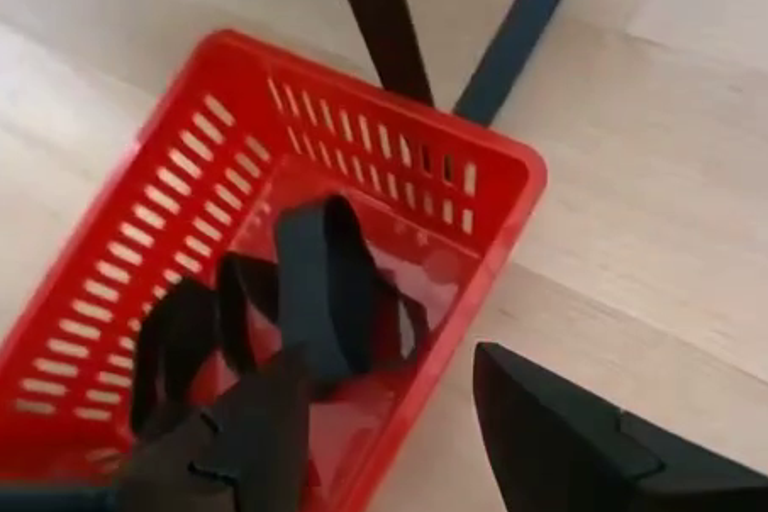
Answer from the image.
Operator: Would you need to slide right to line up with the red basket located at (163, 241)? Answer yes or no.
Robot: No
Operator: Along the direction of approach, how far does the red basket located at (163, 241) lie ahead of the tips (inches)? No need to be exact.
Robot: 3
